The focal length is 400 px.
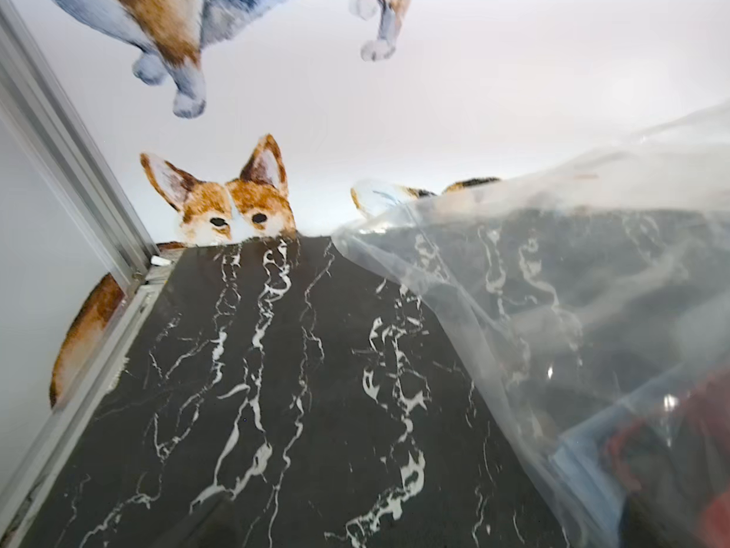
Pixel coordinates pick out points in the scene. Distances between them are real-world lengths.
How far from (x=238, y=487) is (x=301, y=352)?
0.105m

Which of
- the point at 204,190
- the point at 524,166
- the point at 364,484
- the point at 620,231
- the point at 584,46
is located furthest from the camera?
the point at 204,190

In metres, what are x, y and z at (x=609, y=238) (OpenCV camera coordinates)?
(0.253, -0.035, 0.375)

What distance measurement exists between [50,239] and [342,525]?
0.385m

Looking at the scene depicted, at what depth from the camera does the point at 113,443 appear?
1.033 feet

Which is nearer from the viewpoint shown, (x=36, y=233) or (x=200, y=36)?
(x=200, y=36)

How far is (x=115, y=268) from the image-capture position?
502mm

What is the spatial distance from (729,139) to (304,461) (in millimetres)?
522

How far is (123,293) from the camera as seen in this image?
1.663 ft

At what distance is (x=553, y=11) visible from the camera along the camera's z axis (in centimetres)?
33.2

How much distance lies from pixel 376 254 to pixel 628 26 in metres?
0.308

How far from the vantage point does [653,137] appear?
38.8 cm

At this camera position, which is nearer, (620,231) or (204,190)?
(620,231)

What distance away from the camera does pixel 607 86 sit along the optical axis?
36.3 centimetres

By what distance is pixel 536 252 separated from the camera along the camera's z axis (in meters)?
0.378

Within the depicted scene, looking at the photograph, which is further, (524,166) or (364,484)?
(524,166)

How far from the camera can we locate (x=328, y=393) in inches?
12.28

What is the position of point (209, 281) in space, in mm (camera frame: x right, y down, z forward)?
(-154, 8, 437)

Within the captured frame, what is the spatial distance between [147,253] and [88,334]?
104 millimetres

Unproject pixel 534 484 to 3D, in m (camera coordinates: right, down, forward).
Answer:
(0.108, 0.125, 0.232)

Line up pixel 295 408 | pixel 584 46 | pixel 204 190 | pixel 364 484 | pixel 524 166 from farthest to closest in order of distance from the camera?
pixel 204 190 → pixel 524 166 → pixel 584 46 → pixel 295 408 → pixel 364 484

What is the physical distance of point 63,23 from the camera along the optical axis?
14.92 inches

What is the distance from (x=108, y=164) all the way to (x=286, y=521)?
1.269 feet
